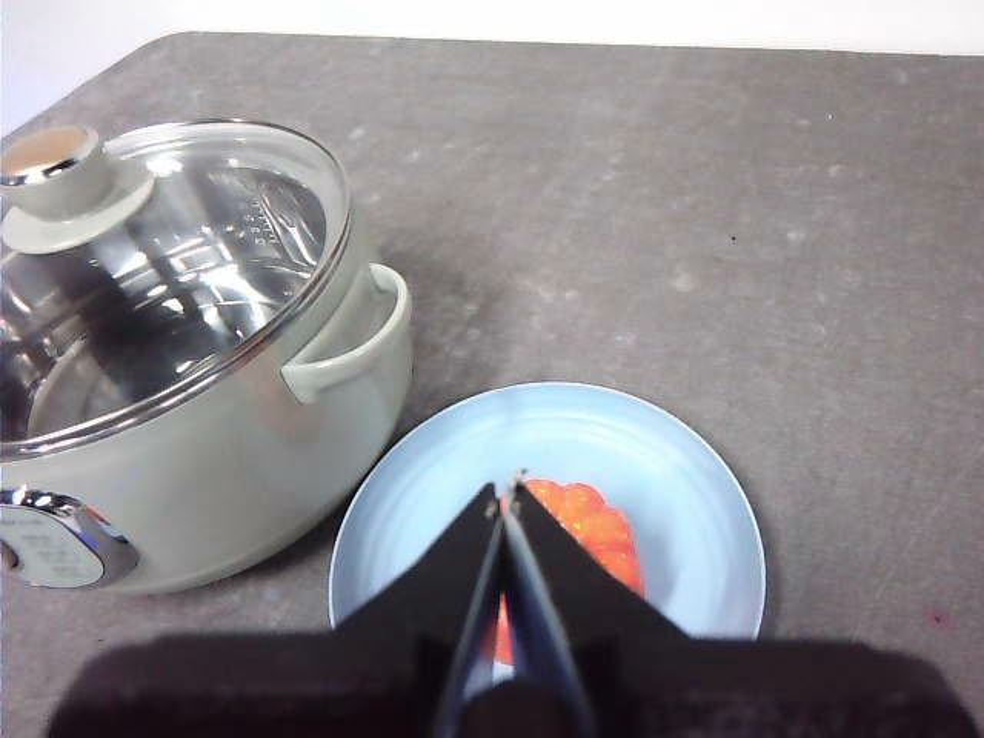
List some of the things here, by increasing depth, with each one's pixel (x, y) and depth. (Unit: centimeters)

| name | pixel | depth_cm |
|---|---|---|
| orange toy food | [600, 528] | 29.0 |
| light blue plate | [700, 549] | 33.3 |
| white electric cooking pot | [203, 354] | 45.1 |

